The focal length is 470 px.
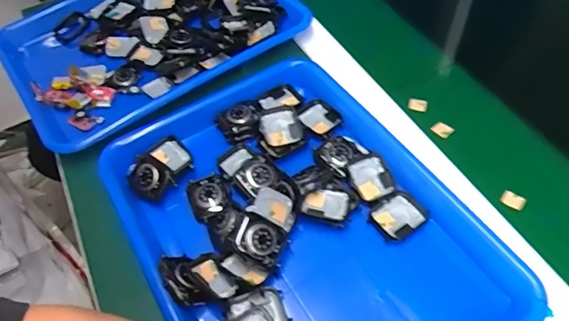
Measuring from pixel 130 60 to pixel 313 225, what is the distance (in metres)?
0.307

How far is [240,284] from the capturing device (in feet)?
1.226

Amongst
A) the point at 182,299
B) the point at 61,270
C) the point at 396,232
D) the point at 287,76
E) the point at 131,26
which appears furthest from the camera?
the point at 61,270

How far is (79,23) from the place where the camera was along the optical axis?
59.2 centimetres

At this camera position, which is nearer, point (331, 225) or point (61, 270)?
point (331, 225)

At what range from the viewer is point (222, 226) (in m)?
0.391

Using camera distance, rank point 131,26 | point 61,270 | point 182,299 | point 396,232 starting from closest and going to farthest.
point 182,299, point 396,232, point 131,26, point 61,270

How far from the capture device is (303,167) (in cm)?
45.3

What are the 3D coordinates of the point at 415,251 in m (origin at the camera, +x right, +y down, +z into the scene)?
(0.109, 0.076, 0.399)

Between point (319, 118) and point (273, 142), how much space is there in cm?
6.3

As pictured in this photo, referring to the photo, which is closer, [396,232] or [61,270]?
[396,232]

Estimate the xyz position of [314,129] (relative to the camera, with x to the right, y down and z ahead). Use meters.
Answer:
(0.031, -0.031, 0.479)

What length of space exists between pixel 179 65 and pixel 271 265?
0.841 ft

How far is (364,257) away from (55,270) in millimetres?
478

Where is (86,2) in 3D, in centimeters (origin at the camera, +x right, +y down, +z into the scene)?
(-25.7, -20.5, 59.1)

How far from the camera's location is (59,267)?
67.1 centimetres

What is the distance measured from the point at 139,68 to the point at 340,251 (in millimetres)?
310

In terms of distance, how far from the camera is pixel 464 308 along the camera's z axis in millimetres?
366

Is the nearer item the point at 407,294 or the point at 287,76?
the point at 407,294

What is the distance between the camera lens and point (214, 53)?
0.551 metres

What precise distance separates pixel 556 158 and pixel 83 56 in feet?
2.197

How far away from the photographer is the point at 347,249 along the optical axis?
403 millimetres

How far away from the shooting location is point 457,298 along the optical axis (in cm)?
37.3
